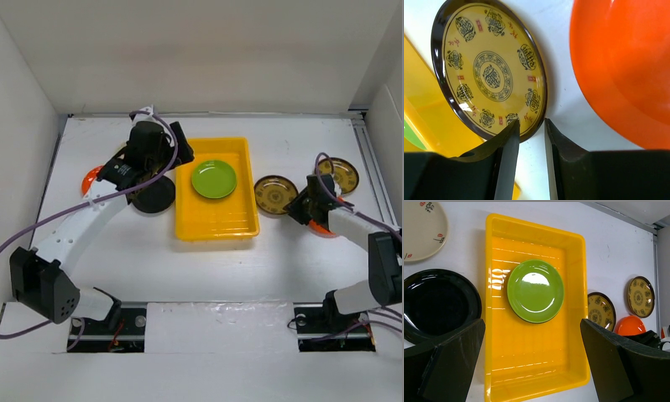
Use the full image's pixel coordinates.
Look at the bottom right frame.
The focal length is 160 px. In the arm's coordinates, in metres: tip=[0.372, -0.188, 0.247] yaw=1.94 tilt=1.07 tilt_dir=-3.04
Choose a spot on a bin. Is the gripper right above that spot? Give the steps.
Bin: at (528, 368)
Where the gripper would land: (493, 323)
Gap right in the image ≈ 0.094 m
Gap up in the image ≈ -0.108 m
Image right, in the arm's axes = (cos(yaw), sin(yaw)) = (cos(1.94), sin(1.94)) = (-0.361, 0.933)
Image up, in the arm's axes = (-sin(yaw), cos(yaw)) = (-0.933, -0.361)
Move = gap right * image right + gap up * image up = 0.094 * (-0.361, 0.933) + (-0.108) * (-0.933, -0.361) = (0.067, 0.127) m
Goal = tip + move = (0.372, -0.188) + (0.067, 0.127) = (0.439, -0.061) m
Length of the move = sqrt(0.067^2 + 0.127^2) = 0.144 m
Lined up (within 0.02 m)? 0.144 >= 0.02, so no
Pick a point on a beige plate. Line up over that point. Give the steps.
Beige plate: at (420, 231)
Where the gripper would land: (493, 323)
Gap right in the image ≈ -0.137 m
Gap up in the image ≈ 0.177 m
Image right, in the arm's axes = (cos(yaw), sin(yaw)) = (cos(1.94), sin(1.94)) = (-0.361, 0.933)
Image up, in the arm's axes = (-sin(yaw), cos(yaw)) = (-0.933, -0.361)
Move = gap right * image right + gap up * image up = -0.137 * (-0.361, 0.933) + 0.177 * (-0.933, -0.361) = (-0.116, -0.192) m
Goal = tip + move = (0.372, -0.188) + (-0.116, -0.192) = (0.256, -0.380) m
Length of the move = sqrt((-0.116)^2 + (-0.192)^2) = 0.224 m
Lined up already (within 0.02 m)? 0.224 >= 0.02, so no
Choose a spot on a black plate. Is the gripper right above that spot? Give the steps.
Black plate: at (439, 306)
Where the gripper would land: (493, 323)
Gap right in the image ≈ -0.098 m
Gap up in the image ≈ 0.033 m
Image right, in the arm's axes = (cos(yaw), sin(yaw)) = (cos(1.94), sin(1.94)) = (-0.361, 0.933)
Image up, in the arm's axes = (-sin(yaw), cos(yaw)) = (-0.933, -0.361)
Move = gap right * image right + gap up * image up = -0.098 * (-0.361, 0.933) + 0.033 * (-0.933, -0.361) = (0.005, -0.103) m
Goal = tip + move = (0.372, -0.188) + (0.005, -0.103) = (0.377, -0.291) m
Length of the move = sqrt(0.005^2 + (-0.103)^2) = 0.103 m
Lined up (within 0.02 m)? 0.103 >= 0.02, so no
